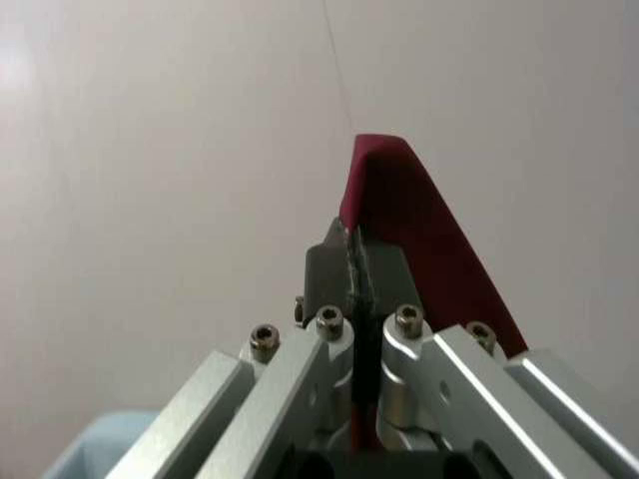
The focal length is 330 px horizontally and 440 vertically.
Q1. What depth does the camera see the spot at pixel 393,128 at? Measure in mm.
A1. 532mm

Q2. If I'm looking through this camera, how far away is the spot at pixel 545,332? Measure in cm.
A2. 45.5cm

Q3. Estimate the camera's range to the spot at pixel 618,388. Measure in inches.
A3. 16.6in

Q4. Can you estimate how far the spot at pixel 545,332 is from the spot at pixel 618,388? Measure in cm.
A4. 9.1cm

